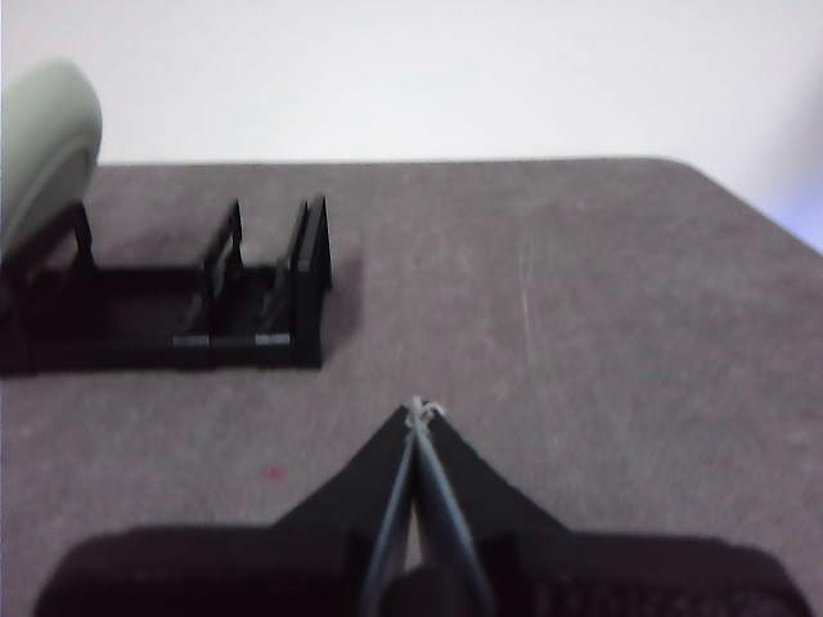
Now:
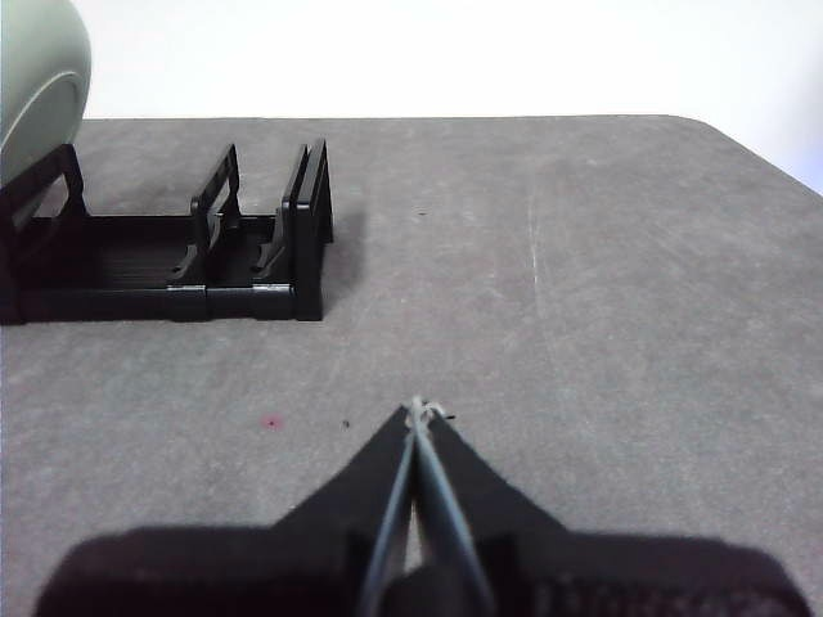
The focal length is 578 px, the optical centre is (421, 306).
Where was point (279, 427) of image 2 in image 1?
[280, 478]
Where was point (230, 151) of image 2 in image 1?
[234, 208]
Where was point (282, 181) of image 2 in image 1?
[283, 231]
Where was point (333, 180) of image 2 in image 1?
[332, 226]
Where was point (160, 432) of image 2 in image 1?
[166, 484]
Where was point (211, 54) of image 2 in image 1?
[214, 104]
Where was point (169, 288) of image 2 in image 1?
[174, 340]
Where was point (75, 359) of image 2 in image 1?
[84, 410]
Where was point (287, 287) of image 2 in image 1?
[288, 337]
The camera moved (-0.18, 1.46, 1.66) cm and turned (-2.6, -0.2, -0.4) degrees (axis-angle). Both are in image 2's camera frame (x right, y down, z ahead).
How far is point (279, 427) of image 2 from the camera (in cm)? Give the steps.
Match in image 1: (280, 478)
Lens distortion: small
With the camera's turn undone = (280, 478) rotated by (2.6, 0.2, 0.4) degrees = (283, 449)
Parallax in y = 449 − 427 = 22 px
Pixels from centre = 449 − 306 = 143 px
Depth = (focal length × move down − pixels from centre × move ahead) / parallax = (578 × 1.46 − 143 × 1.66) / 22 = (843.88 − 237.38) / 22 = 606.5 / 22 = 27.6 cm
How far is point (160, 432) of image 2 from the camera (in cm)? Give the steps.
Match in image 1: (166, 484)
Lens distortion: small
With the camera's turn undone = (166, 484) rotated by (2.6, 0.2, 0.4) degrees = (170, 454)
Parallax in y = 454 − 432 = 22 px
Pixels from centre = 454 − 306 = 148 px
Depth = (focal length × move down − pixels from centre × move ahead) / parallax = (578 × 1.46 − 148 × 1.66) / 22 = (843.88 − 245.68) / 22 = 598.2 / 22 = 27.2 cm
